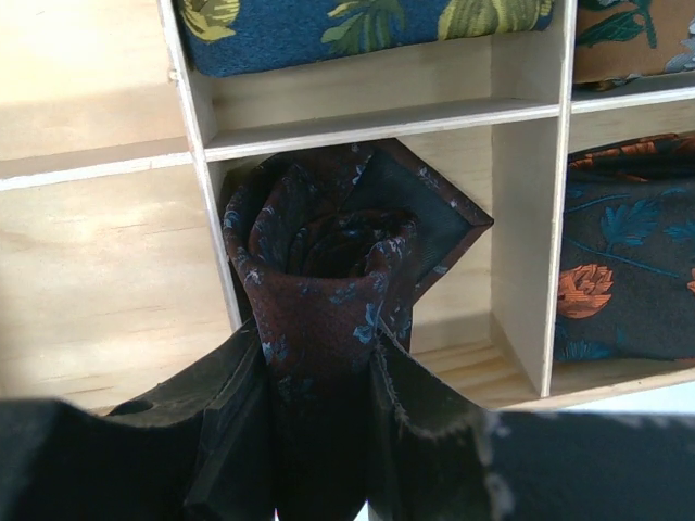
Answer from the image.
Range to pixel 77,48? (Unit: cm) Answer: 15.5
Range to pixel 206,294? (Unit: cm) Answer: 19.3
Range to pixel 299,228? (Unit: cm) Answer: 13.9
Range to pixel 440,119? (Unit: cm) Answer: 13.7
